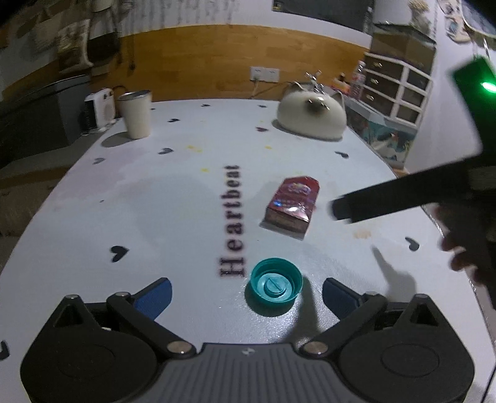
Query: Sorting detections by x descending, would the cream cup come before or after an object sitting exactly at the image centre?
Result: After.
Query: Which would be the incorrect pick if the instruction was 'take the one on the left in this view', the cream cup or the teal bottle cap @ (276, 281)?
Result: The teal bottle cap.
